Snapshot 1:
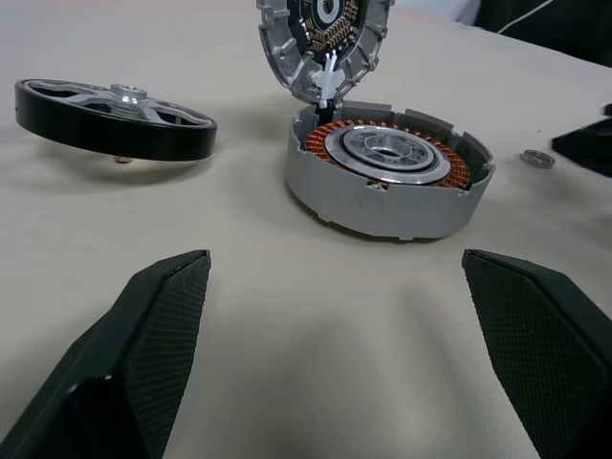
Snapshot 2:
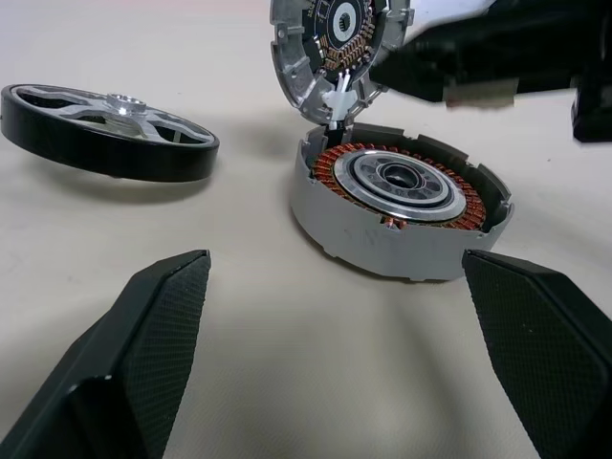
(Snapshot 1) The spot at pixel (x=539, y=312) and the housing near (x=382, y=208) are 0.080 m apart.
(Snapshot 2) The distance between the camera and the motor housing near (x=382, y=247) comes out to 0.137 m.
